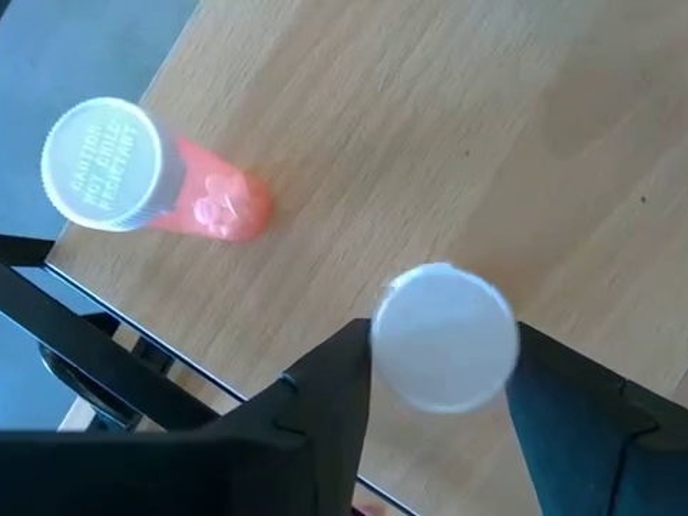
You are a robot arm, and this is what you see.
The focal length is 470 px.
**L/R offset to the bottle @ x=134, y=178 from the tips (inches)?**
2.5 inches to the left

